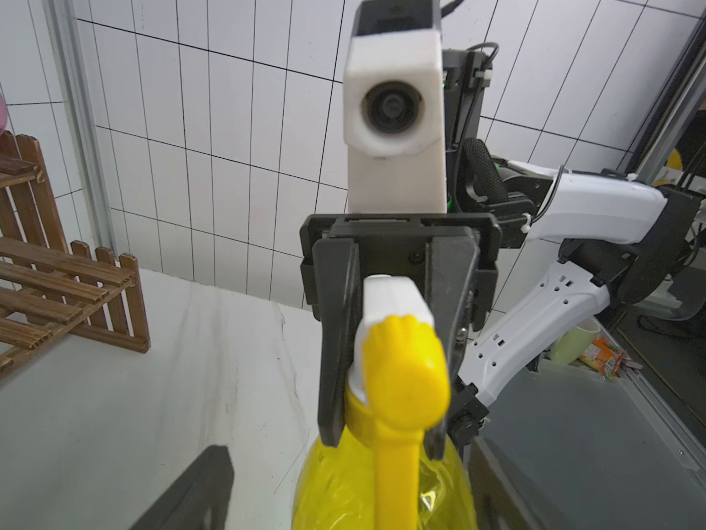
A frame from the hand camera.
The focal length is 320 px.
1. lateral offset of the yellow trigger bottle seen at (380, 503) from the gripper fingers? (in metres)
0.011 metres to the right
